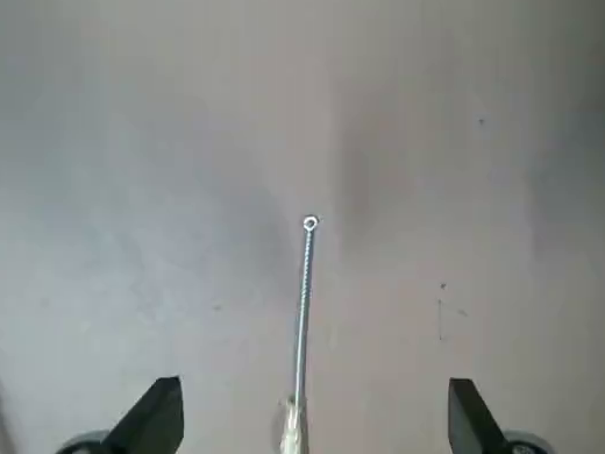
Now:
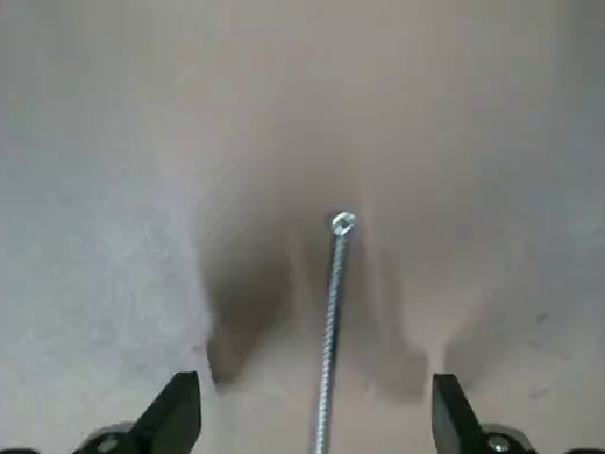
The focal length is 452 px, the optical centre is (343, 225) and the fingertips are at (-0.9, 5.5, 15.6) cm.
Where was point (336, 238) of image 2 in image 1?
[307, 231]
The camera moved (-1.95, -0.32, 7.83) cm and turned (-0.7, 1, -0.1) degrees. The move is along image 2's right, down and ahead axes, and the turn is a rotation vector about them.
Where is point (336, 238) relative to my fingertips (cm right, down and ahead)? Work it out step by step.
Match in image 1: (307, 231)
Lens distortion: small
Without the rotation = (307, 231) rotated by (0.7, -1, 0.1) degrees = (299, 225)
Shift in x = 299 - 336 = -37 px
Pixels from centre = 299 - 343 = -44 px
Depth = (focal length × move right - pixels from centre × move ahead) / shift = (452 × (-1.95) - (-44) × 7.83) / (-37) = (-881.4 - (-344.52)) / (-37) = -536.88 / (-37) = 14.5 cm
Right of the camera = (x - centre x) × depth / focal length = (336 - 343) × 14.5 / 452 = -0.2 cm
Down from the camera = (y - centre y) × depth / focal length = (238 - 225) × 14.5 / 452 = 0.4 cm
From the fingertips = (right, down, depth) - fingertips = (-0.2, 0.4, 14.5) - (-0.9, 5.5, 15.6) = (0.7, -5.1, -1.1) cm
Would closing now pinch that exact spot? no
